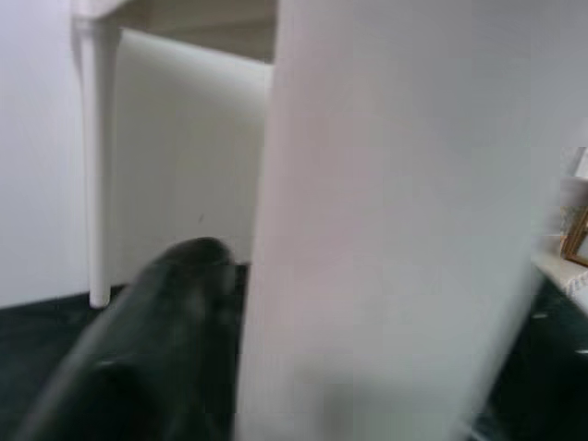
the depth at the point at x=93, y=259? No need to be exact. Close to 56 centimetres.
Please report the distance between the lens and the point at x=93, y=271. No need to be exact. 57 centimetres, roughly.
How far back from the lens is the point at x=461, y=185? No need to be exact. Estimated at 5 centimetres.
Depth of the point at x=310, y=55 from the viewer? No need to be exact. It's about 6 centimetres away.
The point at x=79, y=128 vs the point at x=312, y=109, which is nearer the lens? That would be the point at x=312, y=109.
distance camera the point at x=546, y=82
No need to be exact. It's about 5 centimetres away.
